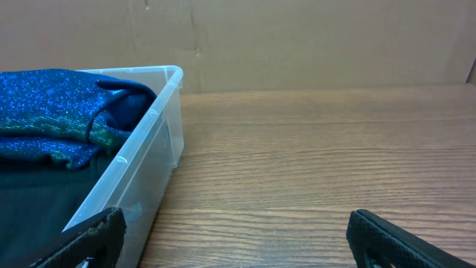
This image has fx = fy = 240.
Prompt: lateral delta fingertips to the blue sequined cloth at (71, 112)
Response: Left by 6.4 inches

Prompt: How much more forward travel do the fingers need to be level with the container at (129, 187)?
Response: 3.8 inches

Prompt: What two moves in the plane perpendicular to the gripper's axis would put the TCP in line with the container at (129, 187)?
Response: Left by 3.6 inches, then down by 2.3 inches

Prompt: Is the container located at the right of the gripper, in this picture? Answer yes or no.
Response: No

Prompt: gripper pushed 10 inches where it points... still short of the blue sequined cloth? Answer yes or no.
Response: No

